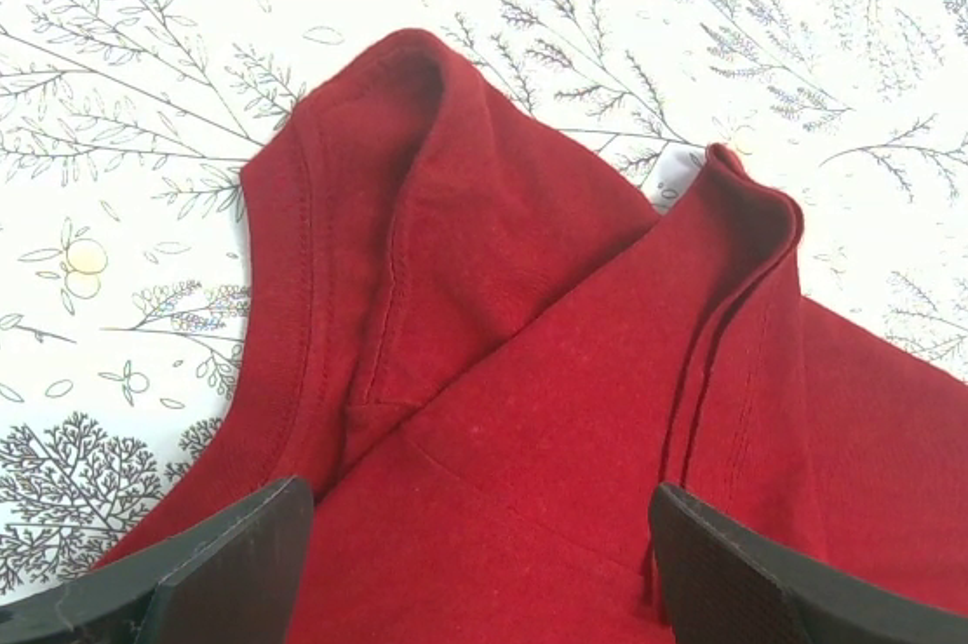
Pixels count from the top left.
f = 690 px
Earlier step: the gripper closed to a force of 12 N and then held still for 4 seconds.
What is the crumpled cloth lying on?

The cloth is lying on a white surface with a botanical pattern.

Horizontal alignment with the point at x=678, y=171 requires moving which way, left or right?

right

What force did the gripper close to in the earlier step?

12 N

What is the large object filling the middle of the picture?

It is a piece of red fabric with stitched seams, which looks like a garment.

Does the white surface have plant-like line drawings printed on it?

Yes, it is printed with branches and leaves.

